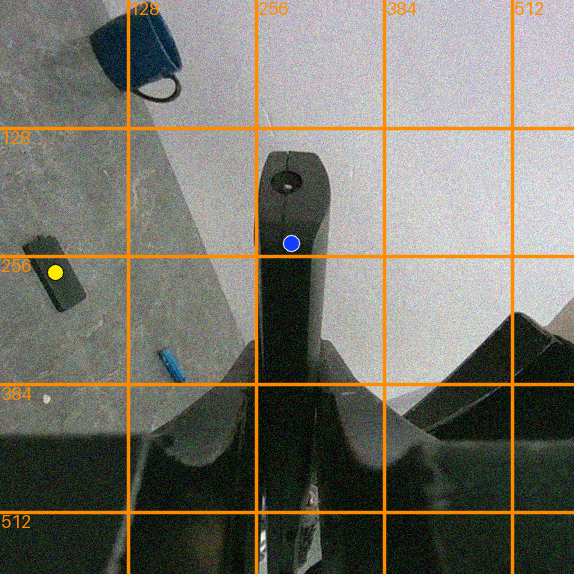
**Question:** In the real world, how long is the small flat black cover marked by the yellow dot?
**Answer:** roughly 5.9 centimetres

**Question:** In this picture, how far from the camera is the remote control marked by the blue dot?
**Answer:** roughly 7.8 centimetres

